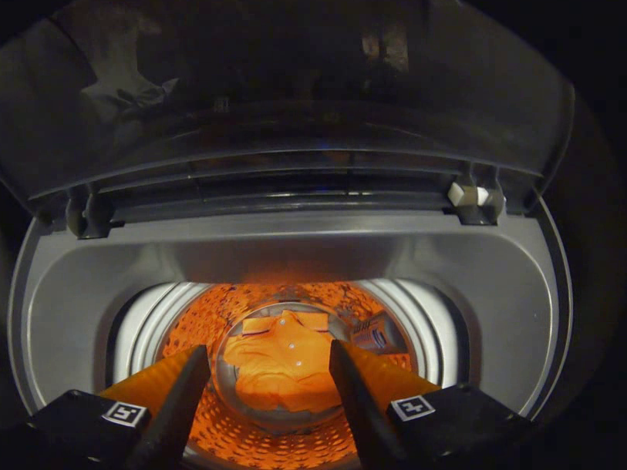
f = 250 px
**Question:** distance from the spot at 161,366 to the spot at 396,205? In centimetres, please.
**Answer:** 15.5 cm

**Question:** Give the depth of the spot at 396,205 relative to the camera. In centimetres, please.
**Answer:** About 12.6 cm from the camera.

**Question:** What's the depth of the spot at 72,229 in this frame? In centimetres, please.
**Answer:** It's about 9.7 cm away.

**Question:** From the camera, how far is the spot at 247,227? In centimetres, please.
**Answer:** About 11.3 cm from the camera.

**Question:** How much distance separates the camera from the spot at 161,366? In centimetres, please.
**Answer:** The depth is 9.6 cm.

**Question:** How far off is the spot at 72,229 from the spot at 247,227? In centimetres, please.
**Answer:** They're about 11.0 cm apart.

